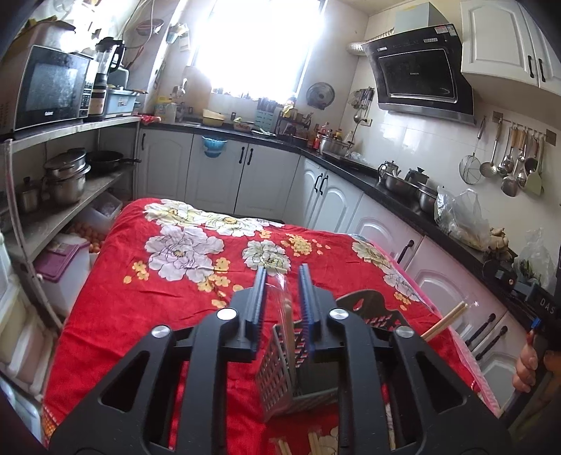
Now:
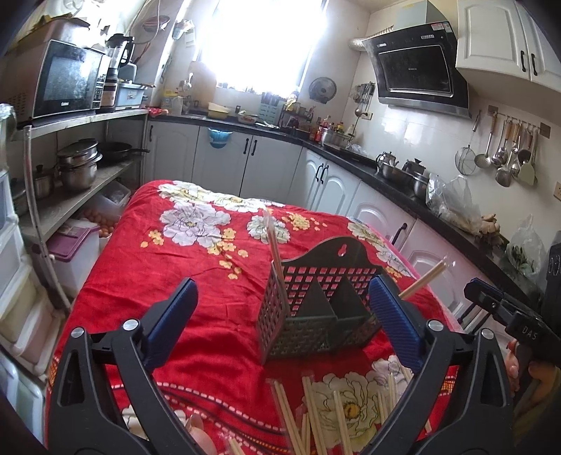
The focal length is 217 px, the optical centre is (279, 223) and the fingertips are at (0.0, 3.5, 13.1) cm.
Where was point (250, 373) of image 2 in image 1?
[251, 433]
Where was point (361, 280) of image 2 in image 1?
[376, 326]
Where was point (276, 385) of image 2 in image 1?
[280, 444]
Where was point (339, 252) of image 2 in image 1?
[354, 307]
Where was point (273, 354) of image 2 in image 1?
[277, 414]
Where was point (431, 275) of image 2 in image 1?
[453, 316]
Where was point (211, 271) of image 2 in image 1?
[203, 314]
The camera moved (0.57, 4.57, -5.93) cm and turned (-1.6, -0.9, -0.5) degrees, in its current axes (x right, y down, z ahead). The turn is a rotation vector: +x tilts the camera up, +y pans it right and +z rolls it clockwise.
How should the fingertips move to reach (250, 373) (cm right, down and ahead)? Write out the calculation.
Match in image 1: (251, 433)
Lens distortion: too large to triangulate
Depth by eye ≈ 21.9 cm
Right of the camera ≈ -3.7 cm
Down from the camera ≈ 18.6 cm
From the fingertips = (right, down, depth) - fingertips = (-3.7, 18.6, 21.9) - (0.0, 3.5, 13.1) = (-3.7, 15.1, 8.8) cm
Would closing now pinch that exact spot? no
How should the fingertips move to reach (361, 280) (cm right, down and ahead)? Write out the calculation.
Match in image 1: (376, 326)
Lens distortion: too large to triangulate
Depth by eye ≈ 30.2 cm
Right of the camera ≈ 12.3 cm
Down from the camera ≈ 8.6 cm
From the fingertips = (right, down, depth) - fingertips = (12.3, 8.6, 30.2) - (0.0, 3.5, 13.1) = (12.3, 5.1, 17.1) cm
Would closing now pinch that exact spot? no
